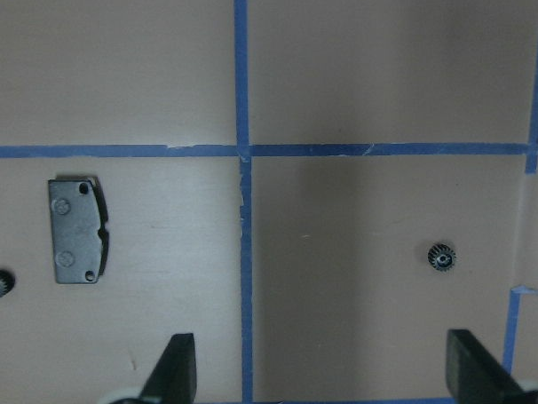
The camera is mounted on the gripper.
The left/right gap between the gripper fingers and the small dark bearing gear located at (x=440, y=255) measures 11.6 centimeters right.
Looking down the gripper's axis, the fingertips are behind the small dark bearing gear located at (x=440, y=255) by 18.1 centimeters.
